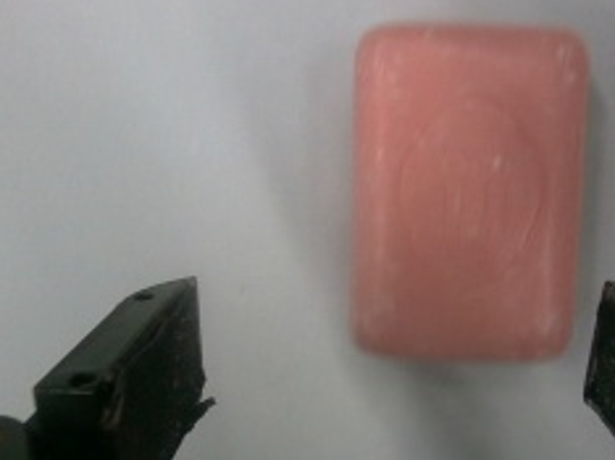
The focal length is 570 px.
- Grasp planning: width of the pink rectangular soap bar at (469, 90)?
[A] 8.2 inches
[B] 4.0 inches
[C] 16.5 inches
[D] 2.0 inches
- D
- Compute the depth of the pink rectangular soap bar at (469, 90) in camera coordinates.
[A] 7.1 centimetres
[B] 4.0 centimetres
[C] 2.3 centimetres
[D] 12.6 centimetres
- D
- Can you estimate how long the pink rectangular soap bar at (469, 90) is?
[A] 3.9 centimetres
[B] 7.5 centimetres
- B
